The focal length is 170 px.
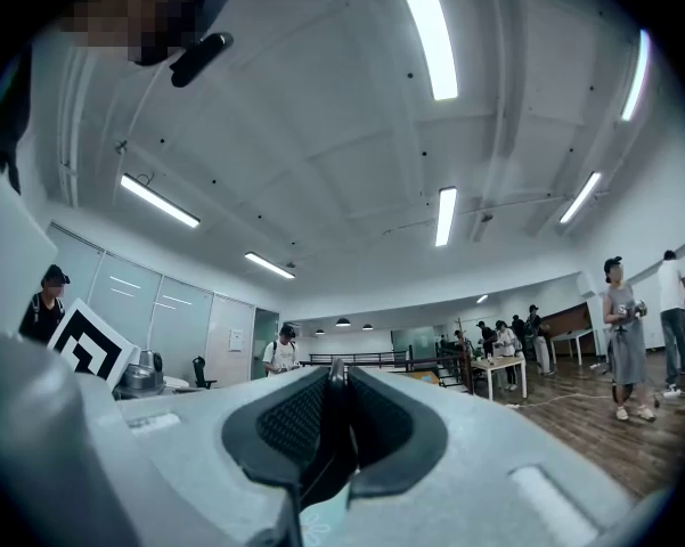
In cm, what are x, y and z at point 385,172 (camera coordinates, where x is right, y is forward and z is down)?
(64.5, 233.2, -150.5)

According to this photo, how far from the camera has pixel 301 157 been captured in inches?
82.13

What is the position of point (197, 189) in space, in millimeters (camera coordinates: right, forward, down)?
(-2444, 2245, -1457)

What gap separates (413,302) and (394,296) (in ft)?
1.389

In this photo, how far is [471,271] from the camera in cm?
326.9

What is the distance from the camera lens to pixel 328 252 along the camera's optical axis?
4273mm

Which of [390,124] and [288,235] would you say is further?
[288,235]

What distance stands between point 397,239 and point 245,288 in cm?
375.3

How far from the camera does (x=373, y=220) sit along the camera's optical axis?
3280 mm

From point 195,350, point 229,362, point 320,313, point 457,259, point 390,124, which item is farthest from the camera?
point 320,313

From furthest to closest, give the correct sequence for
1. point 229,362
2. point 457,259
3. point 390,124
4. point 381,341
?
1. point 381,341
2. point 457,259
3. point 229,362
4. point 390,124

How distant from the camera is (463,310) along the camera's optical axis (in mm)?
5915

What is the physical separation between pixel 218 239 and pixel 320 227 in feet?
7.670

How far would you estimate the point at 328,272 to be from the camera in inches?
182.26

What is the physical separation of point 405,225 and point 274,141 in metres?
2.742

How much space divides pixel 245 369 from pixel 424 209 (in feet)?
16.405

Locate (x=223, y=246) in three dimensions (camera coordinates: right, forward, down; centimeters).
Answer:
(-270.0, 344.3, -63.5)

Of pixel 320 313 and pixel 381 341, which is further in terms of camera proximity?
pixel 381 341

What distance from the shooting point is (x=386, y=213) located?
3.111 meters

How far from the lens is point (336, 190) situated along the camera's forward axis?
103.92 inches

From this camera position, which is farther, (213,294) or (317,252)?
(317,252)

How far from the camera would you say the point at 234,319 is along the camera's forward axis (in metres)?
3.301

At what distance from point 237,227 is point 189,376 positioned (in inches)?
117.77
